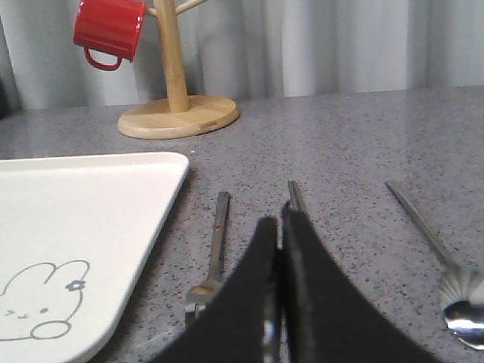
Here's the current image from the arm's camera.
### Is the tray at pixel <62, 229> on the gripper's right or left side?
left

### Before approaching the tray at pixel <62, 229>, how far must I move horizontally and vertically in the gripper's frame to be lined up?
0.163m to the left; 0.132m down

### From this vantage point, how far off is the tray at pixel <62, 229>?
0.359m

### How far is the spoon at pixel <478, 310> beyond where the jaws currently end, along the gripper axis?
0.097m

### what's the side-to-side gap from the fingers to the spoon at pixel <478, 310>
0.100m to the right

